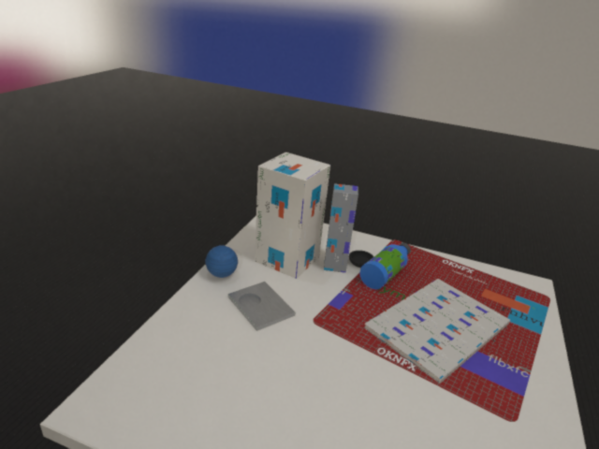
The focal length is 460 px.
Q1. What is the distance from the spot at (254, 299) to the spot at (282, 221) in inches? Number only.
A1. 6.6

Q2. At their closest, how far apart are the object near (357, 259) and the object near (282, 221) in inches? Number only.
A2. 2.6

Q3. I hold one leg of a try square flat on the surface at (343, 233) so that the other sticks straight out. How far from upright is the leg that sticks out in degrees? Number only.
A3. 90

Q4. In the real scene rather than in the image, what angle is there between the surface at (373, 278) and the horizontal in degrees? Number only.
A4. 90

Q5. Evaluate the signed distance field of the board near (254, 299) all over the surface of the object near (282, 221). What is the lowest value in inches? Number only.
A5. 2.2

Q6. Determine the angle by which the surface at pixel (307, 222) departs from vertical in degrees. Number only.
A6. 0

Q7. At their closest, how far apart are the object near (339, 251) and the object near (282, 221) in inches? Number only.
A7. 0.6

